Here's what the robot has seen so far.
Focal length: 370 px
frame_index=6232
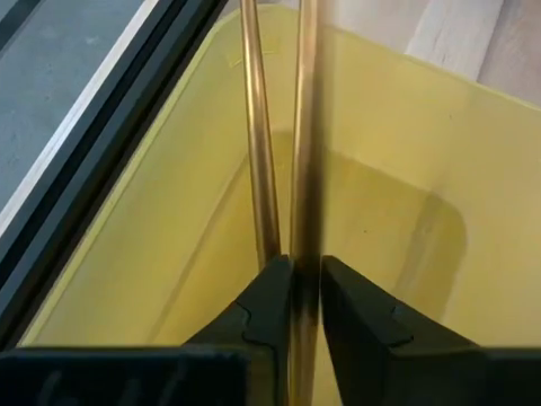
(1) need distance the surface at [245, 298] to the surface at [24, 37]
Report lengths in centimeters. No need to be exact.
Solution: around 149 centimetres
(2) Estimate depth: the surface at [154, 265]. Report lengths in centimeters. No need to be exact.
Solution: around 16 centimetres
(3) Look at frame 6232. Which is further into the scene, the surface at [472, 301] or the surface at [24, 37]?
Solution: the surface at [24, 37]
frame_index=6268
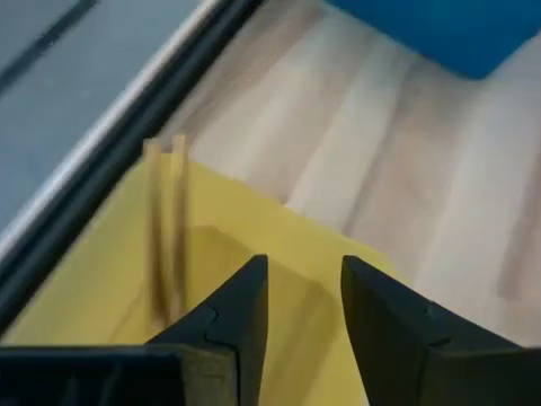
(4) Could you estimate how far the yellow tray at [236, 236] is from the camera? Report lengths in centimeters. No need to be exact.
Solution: around 22 centimetres
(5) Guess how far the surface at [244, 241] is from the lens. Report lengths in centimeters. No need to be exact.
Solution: around 22 centimetres
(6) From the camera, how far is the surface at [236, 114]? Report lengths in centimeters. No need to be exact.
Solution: around 25 centimetres
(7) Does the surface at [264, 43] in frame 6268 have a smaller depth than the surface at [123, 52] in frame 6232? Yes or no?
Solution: no
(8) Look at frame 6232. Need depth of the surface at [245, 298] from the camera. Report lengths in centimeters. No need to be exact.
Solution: around 8 centimetres
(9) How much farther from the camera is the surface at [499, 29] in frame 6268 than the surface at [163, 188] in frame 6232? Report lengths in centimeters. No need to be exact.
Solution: 5 centimetres
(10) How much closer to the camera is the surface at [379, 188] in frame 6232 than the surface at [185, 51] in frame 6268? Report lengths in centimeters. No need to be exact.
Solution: 8 centimetres
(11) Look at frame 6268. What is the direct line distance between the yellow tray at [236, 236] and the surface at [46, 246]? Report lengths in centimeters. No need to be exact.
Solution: around 11 centimetres
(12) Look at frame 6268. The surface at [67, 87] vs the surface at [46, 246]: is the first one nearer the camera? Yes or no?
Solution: no
